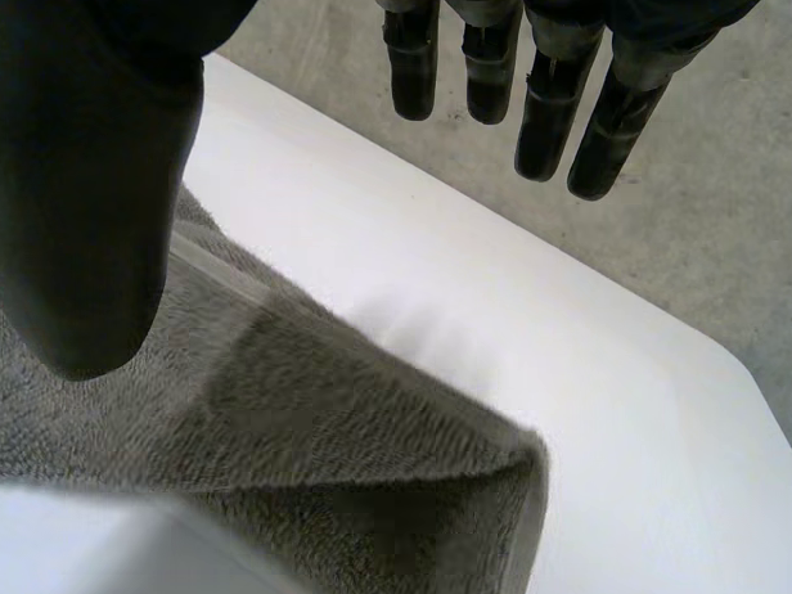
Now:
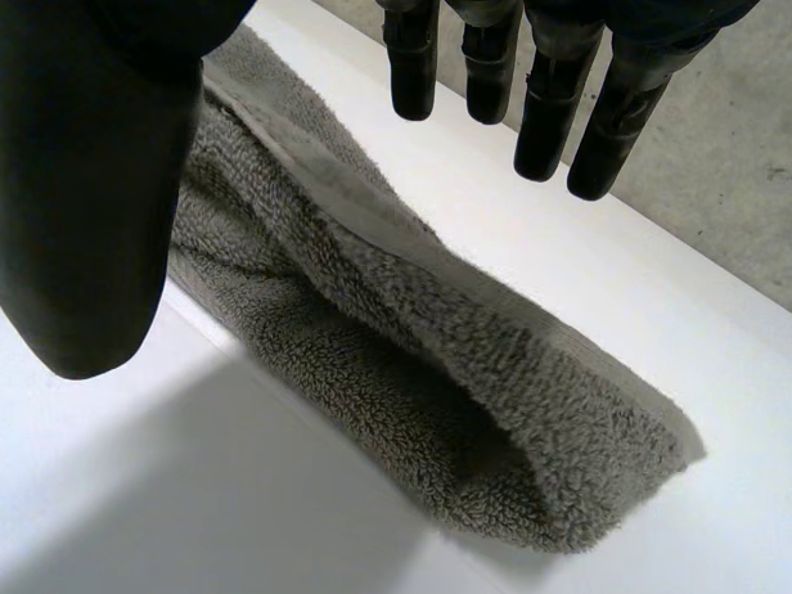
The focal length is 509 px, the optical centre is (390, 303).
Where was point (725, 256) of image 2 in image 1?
[588, 254]
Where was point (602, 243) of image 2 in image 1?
[465, 254]
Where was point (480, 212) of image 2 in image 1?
[340, 237]
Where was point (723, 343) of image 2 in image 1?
[576, 337]
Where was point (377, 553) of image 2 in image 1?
[176, 587]
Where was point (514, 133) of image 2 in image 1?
[387, 154]
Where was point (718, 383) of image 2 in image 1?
[565, 376]
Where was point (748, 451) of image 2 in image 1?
[584, 436]
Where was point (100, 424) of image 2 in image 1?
out of view
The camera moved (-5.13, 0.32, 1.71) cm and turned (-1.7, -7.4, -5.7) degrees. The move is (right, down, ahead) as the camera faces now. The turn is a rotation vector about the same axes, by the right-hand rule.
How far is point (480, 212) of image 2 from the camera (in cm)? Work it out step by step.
Same point in image 1: (340, 237)
Lens distortion: small
With the camera's turn undone = (340, 237) rotated by (1.7, 7.4, 5.7) degrees = (413, 220)
Parallax in x = 413 - 480 = -67 px
Pixels from centre = 413 - 390 = 23 px
Depth = (focal length × move right - pixels from centre × move ahead) / parallax = (509 × (-5.13) - 23 × 1.71) / (-67) = (-2611.17 - 39.33) / (-67) = -2650.5 / (-67) = 39.6 cm
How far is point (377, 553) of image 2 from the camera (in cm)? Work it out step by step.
Same point in image 1: (176, 587)
Lens distortion: small
With the camera's turn undone = (176, 587) rotated by (1.7, 7.4, 5.7) degrees = (228, 537)
Parallax in x = 228 - 377 = -149 px
Pixels from centre = 228 - 390 = -162 px
Depth = (focal length × move right - pixels from centre × move ahead) / parallax = (509 × (-5.13) - (-162) × 1.71) / (-149) = (-2611.17 - (-277.02)) / (-149) = -2334.15 / (-149) = 15.7 cm
